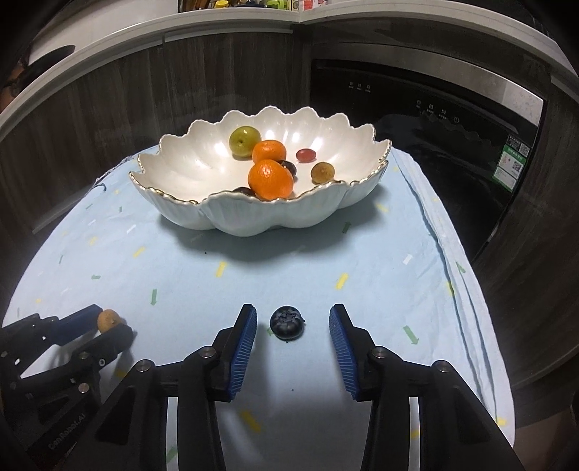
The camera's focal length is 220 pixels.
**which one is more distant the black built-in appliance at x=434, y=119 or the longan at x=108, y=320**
the black built-in appliance

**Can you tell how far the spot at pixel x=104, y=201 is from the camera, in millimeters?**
254 millimeters

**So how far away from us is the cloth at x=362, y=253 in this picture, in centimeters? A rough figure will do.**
18 centimeters

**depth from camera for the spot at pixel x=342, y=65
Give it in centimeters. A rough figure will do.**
40 centimeters

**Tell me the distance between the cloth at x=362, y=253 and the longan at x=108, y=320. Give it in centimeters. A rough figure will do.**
21 centimeters

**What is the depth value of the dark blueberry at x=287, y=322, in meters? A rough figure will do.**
0.13 meters

